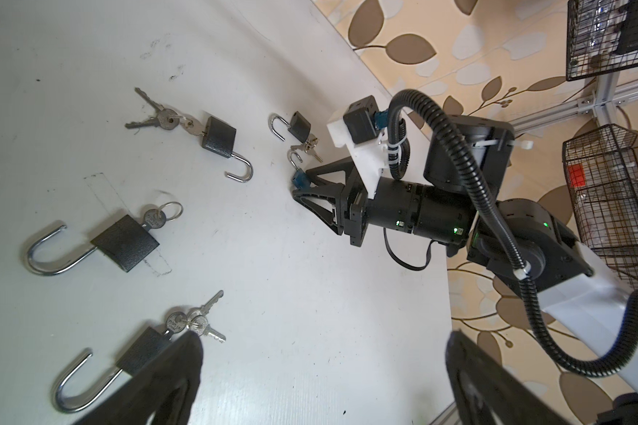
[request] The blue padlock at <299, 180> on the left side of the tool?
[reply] Yes.
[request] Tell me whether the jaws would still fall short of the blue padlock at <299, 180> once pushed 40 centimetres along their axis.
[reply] No.
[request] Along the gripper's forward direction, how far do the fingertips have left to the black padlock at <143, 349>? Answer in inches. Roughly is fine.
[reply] About 2 inches, forward only.
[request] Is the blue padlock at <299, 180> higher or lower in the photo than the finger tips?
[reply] The blue padlock at <299, 180> is higher in the photo.
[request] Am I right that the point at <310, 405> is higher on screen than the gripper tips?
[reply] No.
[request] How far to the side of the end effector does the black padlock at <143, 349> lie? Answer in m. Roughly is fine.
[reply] From here, 0.13 metres to the left.
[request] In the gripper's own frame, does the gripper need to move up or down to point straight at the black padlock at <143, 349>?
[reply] It's down in the gripper's frame.
